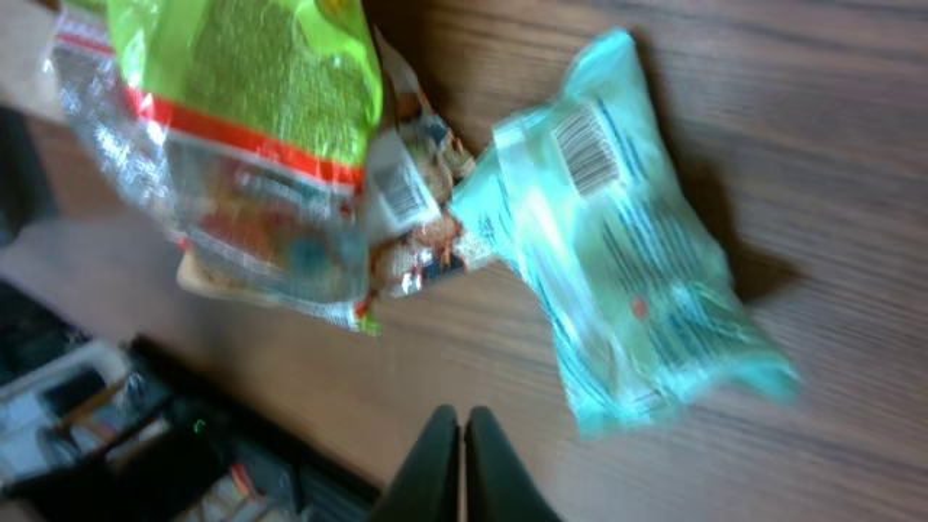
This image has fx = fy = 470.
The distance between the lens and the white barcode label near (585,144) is 139 mm.
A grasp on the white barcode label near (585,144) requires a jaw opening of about 13 mm.
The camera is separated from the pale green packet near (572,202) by 142 mm.
